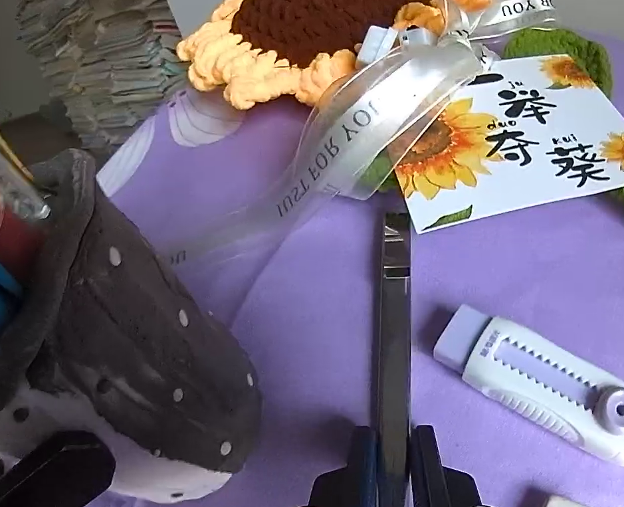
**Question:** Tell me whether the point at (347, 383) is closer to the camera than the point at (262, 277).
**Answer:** yes

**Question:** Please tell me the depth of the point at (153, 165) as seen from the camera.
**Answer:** about 25.5 centimetres

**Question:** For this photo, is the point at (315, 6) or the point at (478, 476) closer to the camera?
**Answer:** the point at (478, 476)

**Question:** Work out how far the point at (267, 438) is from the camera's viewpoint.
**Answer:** about 13.1 centimetres

